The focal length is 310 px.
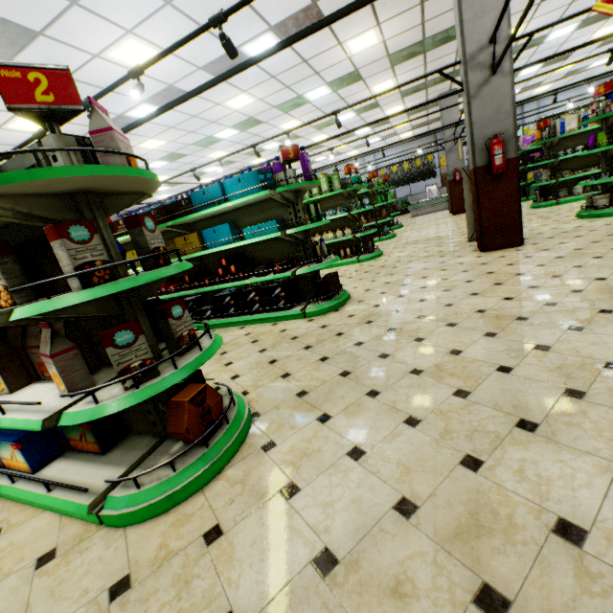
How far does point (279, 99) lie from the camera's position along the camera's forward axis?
361 inches

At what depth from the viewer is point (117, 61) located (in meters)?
5.68

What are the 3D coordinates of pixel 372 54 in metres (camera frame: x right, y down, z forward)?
(1.69, -6.50, 7.89)

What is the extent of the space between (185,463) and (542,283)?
13.8 feet

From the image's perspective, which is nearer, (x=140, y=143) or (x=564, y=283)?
(x=564, y=283)

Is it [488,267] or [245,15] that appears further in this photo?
[245,15]

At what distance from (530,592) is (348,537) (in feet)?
2.23

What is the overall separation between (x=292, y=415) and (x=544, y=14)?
12.2 meters

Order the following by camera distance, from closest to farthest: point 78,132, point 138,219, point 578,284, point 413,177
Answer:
1. point 138,219
2. point 578,284
3. point 78,132
4. point 413,177

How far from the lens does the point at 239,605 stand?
4.09 feet

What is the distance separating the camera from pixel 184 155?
1220 cm

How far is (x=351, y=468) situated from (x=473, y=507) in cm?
63

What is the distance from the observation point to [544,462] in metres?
1.52

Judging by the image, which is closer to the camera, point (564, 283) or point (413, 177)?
point (564, 283)

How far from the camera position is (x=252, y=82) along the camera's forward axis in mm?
7773

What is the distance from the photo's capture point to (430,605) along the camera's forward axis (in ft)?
3.61

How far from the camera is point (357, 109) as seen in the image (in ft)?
39.5

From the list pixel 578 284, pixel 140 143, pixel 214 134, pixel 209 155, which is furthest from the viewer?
pixel 209 155

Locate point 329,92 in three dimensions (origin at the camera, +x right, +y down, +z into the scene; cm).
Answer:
(71, -673, 963)

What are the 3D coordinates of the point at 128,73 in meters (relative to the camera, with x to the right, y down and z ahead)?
(-1.92, -2.52, 3.31)

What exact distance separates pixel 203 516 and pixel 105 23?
681 cm

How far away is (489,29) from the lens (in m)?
4.85

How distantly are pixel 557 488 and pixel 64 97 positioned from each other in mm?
3172
